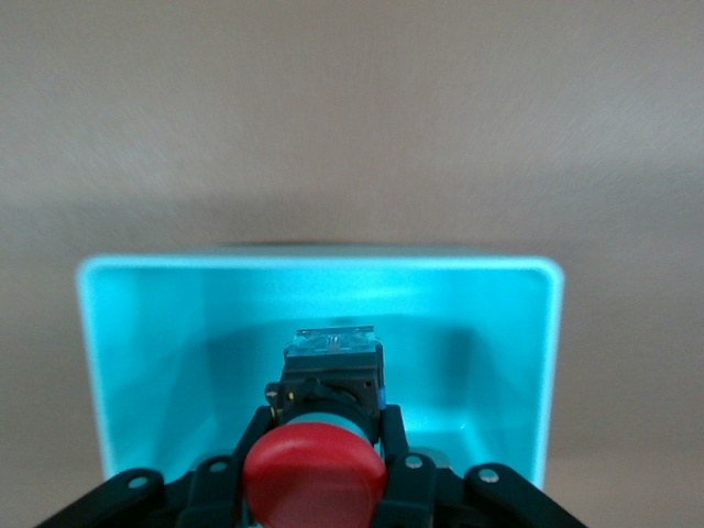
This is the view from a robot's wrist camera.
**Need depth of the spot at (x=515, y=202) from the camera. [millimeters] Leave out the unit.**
188

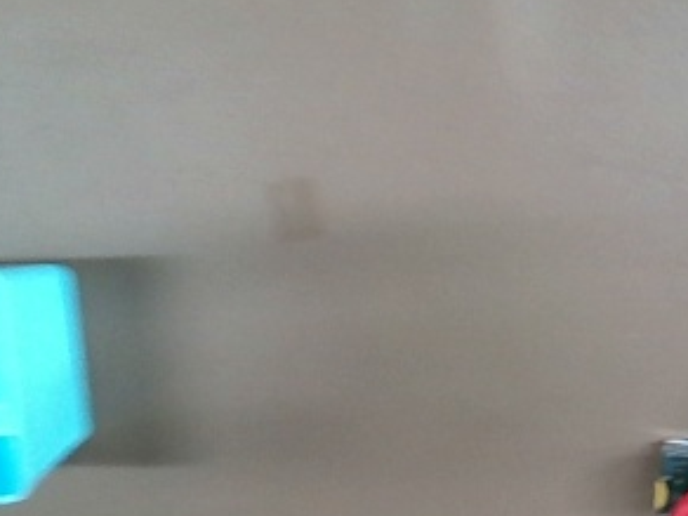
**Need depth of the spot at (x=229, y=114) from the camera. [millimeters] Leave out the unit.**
456

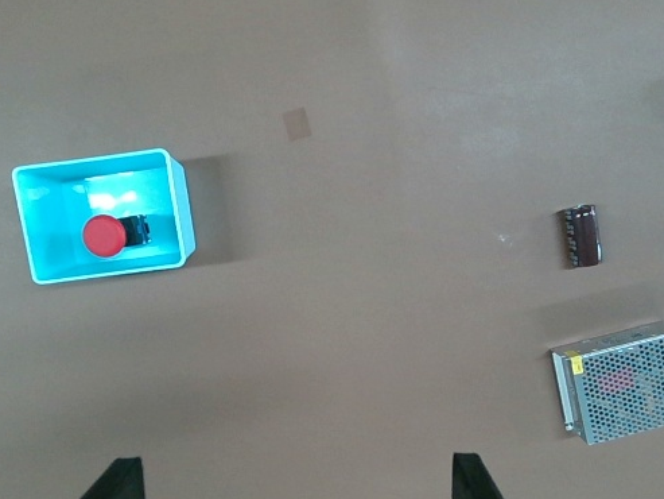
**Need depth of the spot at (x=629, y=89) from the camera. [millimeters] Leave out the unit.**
541

